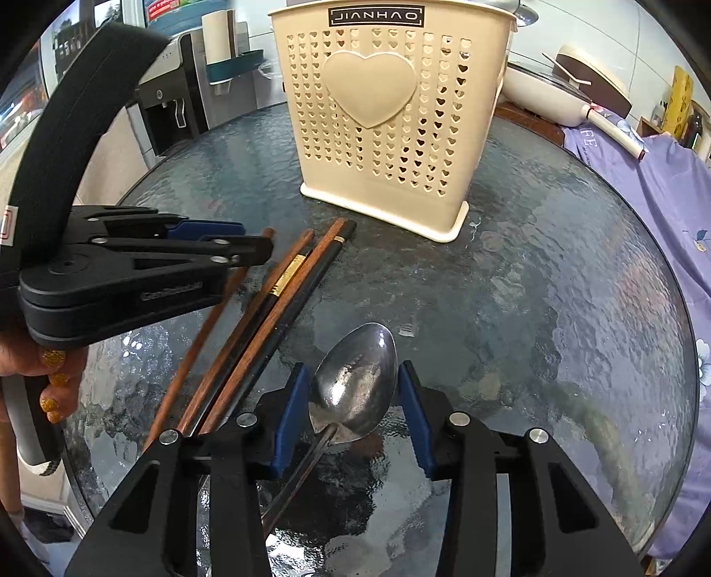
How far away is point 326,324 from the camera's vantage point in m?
0.146

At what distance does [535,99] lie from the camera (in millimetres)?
416

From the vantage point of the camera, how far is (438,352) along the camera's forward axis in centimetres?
13.6

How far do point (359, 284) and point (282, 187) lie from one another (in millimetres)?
129

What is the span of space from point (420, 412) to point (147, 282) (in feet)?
0.311

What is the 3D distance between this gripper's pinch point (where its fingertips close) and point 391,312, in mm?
40

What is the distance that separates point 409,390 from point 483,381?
56 mm

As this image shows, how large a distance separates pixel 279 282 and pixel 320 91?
0.121 m

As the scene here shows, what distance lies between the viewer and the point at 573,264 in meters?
0.172

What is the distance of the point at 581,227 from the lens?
20.2cm

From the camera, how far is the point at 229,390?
117mm

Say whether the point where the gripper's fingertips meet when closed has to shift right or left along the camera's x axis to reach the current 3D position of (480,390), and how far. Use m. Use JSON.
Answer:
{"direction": "right", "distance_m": 0.062}

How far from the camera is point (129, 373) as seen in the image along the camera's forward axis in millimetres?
125

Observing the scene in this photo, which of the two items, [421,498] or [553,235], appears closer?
[421,498]

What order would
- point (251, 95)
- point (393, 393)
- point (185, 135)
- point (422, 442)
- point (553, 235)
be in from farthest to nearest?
point (251, 95), point (185, 135), point (553, 235), point (393, 393), point (422, 442)

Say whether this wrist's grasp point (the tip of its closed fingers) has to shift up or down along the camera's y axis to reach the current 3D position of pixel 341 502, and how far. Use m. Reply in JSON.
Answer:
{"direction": "down", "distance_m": 0.052}

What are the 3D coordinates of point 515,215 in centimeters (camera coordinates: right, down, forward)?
(14.1, -7.5, 20.4)

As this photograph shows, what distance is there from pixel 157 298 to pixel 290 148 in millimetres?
270

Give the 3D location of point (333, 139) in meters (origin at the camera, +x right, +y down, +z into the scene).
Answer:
(-0.014, -0.106, 0.158)

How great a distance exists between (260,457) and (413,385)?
0.195 ft

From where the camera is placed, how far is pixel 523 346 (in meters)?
0.135

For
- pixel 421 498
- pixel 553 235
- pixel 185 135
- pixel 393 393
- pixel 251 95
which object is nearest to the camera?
pixel 421 498

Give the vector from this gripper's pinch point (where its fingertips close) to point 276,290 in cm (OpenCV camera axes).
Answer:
(-4.6, -4.2, 2.1)

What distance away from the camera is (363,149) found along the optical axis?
153 millimetres

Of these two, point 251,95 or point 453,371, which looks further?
point 251,95

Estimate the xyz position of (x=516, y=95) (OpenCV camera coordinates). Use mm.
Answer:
(410, -520, 457)

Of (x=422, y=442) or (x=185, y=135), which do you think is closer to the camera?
(x=422, y=442)
